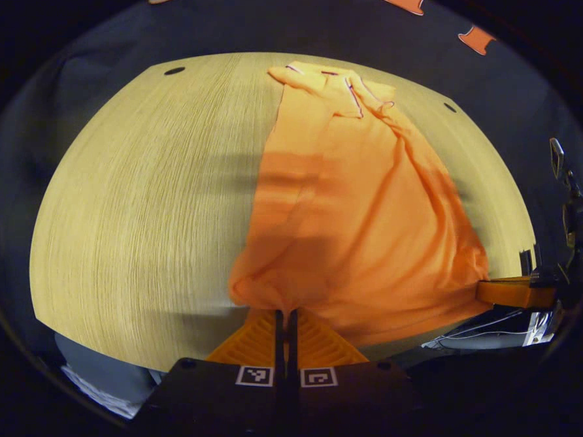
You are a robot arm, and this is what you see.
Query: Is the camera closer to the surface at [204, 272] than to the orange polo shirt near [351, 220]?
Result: yes
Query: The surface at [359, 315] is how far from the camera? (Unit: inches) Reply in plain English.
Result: Somewhere near 6.3 inches.
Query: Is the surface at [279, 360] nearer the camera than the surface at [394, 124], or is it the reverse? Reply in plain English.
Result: Going with the surface at [279, 360].
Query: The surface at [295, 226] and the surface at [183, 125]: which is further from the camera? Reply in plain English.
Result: It's the surface at [183, 125].
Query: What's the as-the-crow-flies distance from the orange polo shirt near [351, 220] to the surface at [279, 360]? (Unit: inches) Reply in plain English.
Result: Roughly 6.2 inches.
